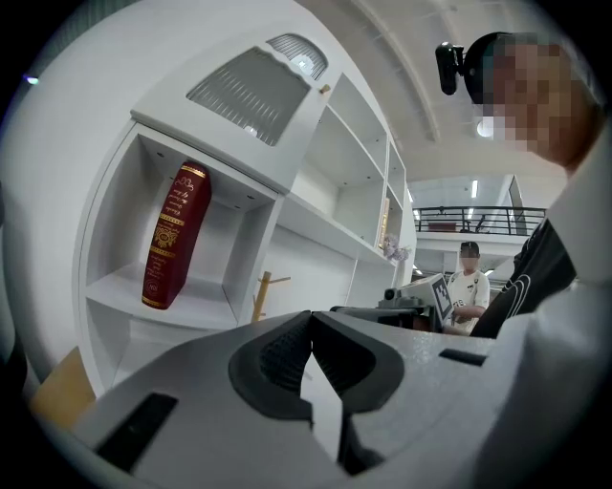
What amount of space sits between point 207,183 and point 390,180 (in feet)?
3.133

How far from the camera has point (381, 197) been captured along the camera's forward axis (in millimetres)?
543

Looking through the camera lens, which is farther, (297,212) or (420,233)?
(420,233)

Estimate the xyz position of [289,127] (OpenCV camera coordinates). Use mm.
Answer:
(-35, -228, 237)

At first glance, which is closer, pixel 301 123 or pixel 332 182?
pixel 301 123

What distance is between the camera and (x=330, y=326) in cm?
8.5

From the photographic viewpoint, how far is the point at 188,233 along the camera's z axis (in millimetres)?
202

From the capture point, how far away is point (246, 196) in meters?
0.268

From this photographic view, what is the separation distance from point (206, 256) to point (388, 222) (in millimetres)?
857

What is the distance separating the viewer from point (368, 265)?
800 mm

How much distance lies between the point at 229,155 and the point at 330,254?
60.8cm

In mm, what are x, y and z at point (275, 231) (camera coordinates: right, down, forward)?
(-115, -44, 517)

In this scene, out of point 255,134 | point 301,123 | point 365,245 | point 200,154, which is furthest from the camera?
point 365,245

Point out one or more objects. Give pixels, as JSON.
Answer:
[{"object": "person", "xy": [467, 287]}]

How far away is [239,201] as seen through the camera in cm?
31.4

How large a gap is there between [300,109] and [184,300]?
455 mm

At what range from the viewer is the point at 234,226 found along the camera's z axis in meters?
0.407

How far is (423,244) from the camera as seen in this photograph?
2967mm
